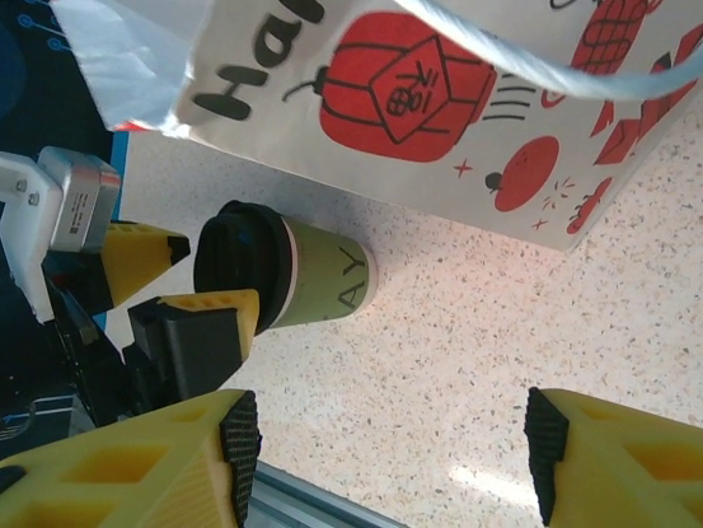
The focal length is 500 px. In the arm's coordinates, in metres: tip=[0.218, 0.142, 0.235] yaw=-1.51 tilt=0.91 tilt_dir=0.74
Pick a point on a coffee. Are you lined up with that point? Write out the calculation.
Coffee: pixel (308, 280)
Where the gripper would land if lowered straight down: (656, 355)
Error right in the image ≈ -0.182 m
Error up in the image ≈ 0.047 m
Image right, in the arm's axes = (cos(yaw), sin(yaw)) = (cos(-1.51), sin(-1.51)) = (0.061, -0.998)
Image up, in the arm's axes = (-sin(yaw), cos(yaw)) = (0.998, 0.061)
Move = error right × image right + error up × image up = -0.182 × (0.061, -0.998) + 0.047 × (0.998, 0.061) = (0.036, 0.185) m
Target = tip + move = (0.218, 0.142) + (0.036, 0.185) = (0.254, 0.327) m
Distance to move = √(0.036² + 0.185²) = 0.188 m
Lined up (within 0.02 m)? 0.188 ≥ 0.02, so no
